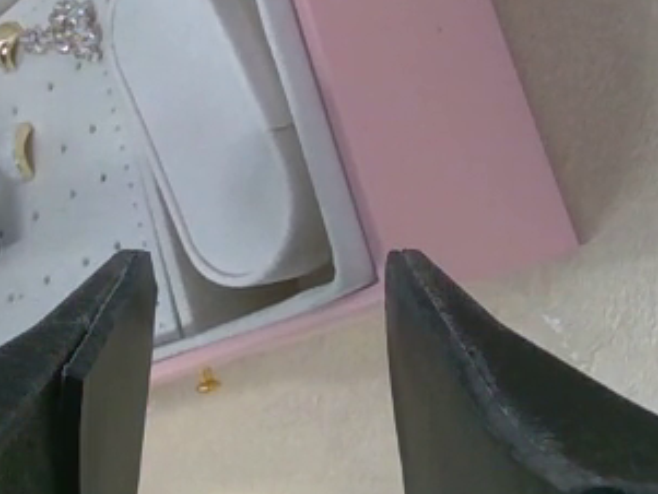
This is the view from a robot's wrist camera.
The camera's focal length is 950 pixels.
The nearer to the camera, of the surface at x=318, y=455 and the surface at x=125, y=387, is the surface at x=125, y=387.
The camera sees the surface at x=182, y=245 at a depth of 187 mm.
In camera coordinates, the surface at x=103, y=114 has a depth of 214 mm.
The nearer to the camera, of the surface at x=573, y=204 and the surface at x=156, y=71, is the surface at x=156, y=71.
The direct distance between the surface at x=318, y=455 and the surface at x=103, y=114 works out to 126 mm.
